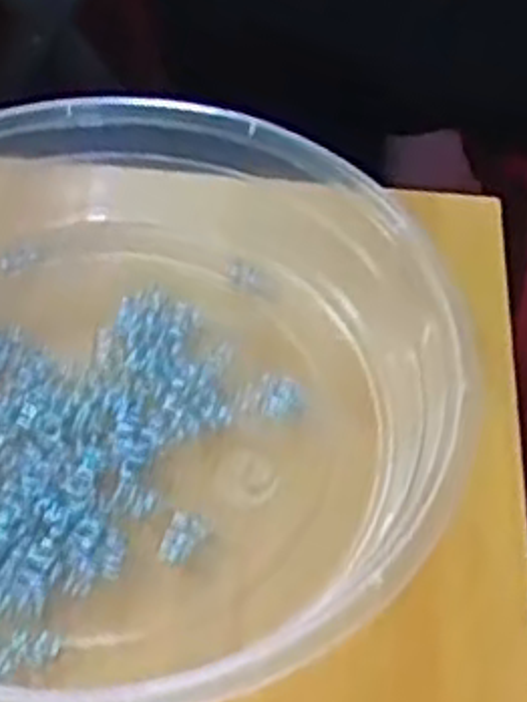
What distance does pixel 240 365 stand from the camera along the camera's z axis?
0.349m

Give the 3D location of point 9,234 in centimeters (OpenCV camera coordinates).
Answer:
(-8.6, -4.0, 38.1)

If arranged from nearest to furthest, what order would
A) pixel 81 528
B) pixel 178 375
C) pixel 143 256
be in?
1. pixel 81 528
2. pixel 178 375
3. pixel 143 256

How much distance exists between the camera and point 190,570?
12.28 inches

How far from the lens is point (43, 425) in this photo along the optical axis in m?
0.331

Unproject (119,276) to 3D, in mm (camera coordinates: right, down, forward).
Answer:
(-48, -25, 375)

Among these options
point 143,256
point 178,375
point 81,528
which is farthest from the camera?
point 143,256

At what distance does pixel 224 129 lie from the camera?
37.2cm

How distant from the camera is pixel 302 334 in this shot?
36.8 cm

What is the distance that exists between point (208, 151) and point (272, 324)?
0.063m

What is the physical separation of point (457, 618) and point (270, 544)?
0.175ft

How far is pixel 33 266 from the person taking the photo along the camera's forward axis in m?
0.378

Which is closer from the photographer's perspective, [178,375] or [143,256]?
[178,375]

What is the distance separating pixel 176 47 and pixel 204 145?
33.4 cm

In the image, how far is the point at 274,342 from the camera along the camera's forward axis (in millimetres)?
367

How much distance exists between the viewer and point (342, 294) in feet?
1.186

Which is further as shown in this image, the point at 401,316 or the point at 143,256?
the point at 143,256

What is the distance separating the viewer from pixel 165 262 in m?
0.381

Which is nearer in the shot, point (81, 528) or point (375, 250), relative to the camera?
point (81, 528)

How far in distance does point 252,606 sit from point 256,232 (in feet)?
0.422

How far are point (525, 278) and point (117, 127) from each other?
1.598ft

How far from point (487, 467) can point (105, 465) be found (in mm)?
110

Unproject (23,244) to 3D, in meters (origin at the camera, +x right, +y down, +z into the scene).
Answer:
(-0.081, -0.036, 0.381)
